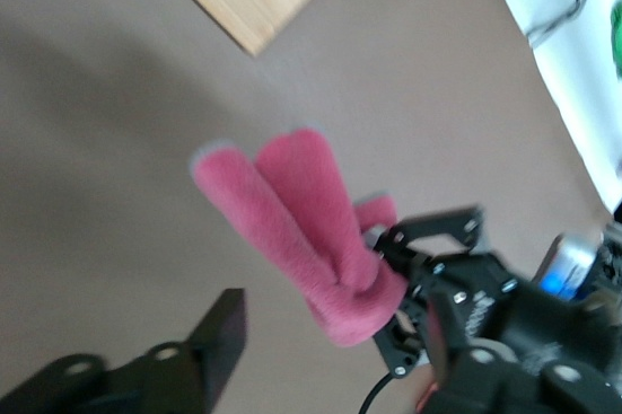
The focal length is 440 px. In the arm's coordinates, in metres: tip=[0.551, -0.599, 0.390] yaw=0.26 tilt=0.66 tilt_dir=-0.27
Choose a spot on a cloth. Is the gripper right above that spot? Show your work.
Cloth: at (303, 225)
Going straight down, the gripper lands at: (276, 254)
Gap right in the image ≈ 0.020 m
Gap up in the image ≈ 0.003 m
Image right, in the arm's axes = (cos(yaw), sin(yaw)) = (cos(0.26), sin(0.26)) = (0.966, 0.257)
Image up, in the arm's axes = (-sin(yaw), cos(yaw)) = (-0.257, 0.966)
Move = gap right × image right + gap up × image up = 0.020 × (0.966, 0.257) + 0.003 × (-0.257, 0.966) = (0.019, 0.008) m
New position = tip + move = (0.551, -0.599) + (0.019, 0.008) = (0.570, -0.591) m
Length of the move = √(0.019² + 0.008²) = 0.021 m
Lined up (within 0.02 m)? 0.021 ≥ 0.02, so no
